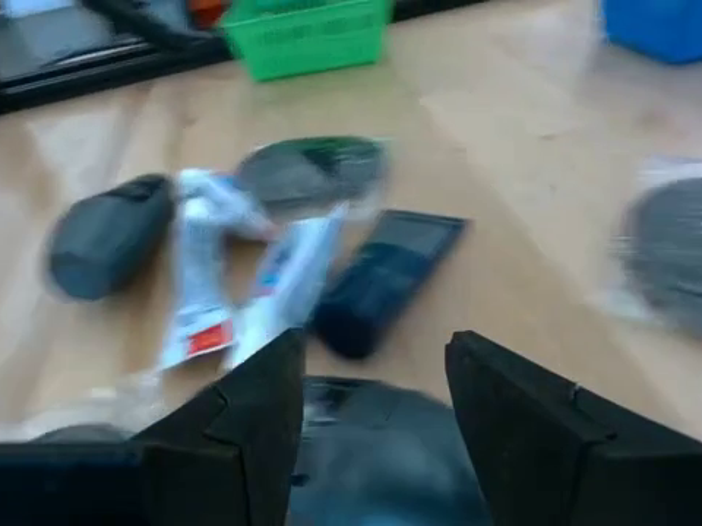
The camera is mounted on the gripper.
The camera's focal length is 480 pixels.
How far back from the lens is the spot at pixel (423, 73)? Give it in centimetres. Answer in JSON. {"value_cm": 39.6}
What is the distance between the camera and the spot at pixel (138, 361)? Give it in centimetres. Answer in JSON. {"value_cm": 20.1}
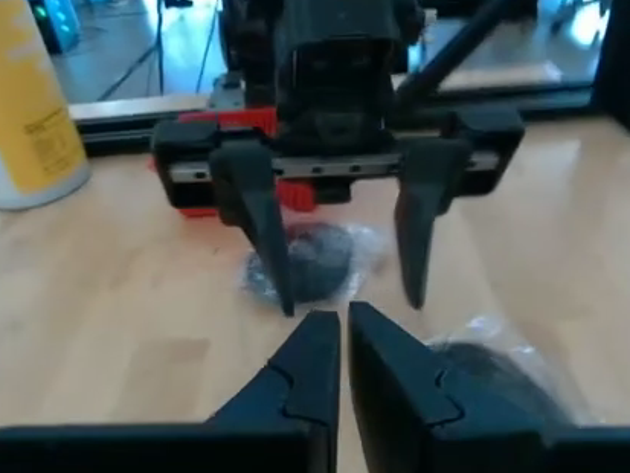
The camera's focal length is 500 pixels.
How far back from the lens is the spot at pixel (479, 199)? Give it in centimetres. Answer in JSON. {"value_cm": 42.0}
What is the distance between the camera and the spot at pixel (421, 470)? Give it in centimetres. Answer in JSON. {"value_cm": 6.2}
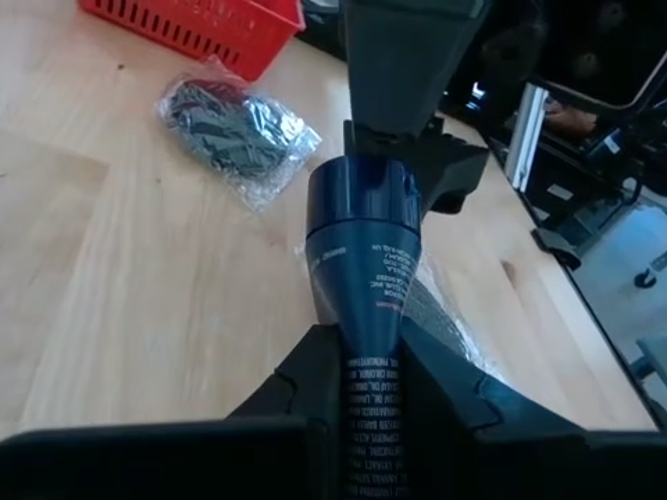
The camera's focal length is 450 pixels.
How far back from the lens is the spot at pixel (539, 209)? Give it in centimetres. Answer in JSON. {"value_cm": 66.6}
What is the distance between the camera and the spot at pixel (31, 171)? Give it in centimetres. Answer in JSON. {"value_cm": 19.0}
